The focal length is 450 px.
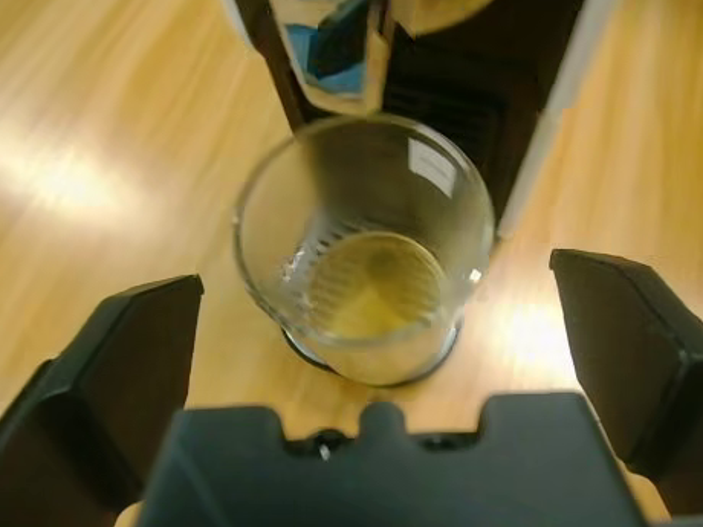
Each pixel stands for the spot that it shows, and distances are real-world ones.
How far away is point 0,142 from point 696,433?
375 mm

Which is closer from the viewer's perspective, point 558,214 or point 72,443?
point 72,443

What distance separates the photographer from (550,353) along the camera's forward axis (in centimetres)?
21.0

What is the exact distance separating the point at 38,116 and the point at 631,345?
35.3 centimetres

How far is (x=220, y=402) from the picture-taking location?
8.58 inches

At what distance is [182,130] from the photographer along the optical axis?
29.0 centimetres

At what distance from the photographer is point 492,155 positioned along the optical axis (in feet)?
0.506

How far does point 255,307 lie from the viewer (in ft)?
0.775

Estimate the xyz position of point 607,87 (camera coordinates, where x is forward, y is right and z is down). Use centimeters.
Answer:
(27.2, 15.2, -10.4)

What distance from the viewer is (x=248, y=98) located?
295mm

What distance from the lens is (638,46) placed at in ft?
0.926

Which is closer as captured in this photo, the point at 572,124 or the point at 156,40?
the point at 572,124

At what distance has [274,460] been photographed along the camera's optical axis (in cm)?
5.0

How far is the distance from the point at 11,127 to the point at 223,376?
0.223 m

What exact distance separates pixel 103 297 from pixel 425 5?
220 millimetres

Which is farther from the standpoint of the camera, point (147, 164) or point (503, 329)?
point (147, 164)

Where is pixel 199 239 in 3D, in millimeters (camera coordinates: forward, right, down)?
(257, -83, -13)

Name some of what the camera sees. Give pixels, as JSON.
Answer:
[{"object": "glass", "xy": [367, 257]}]
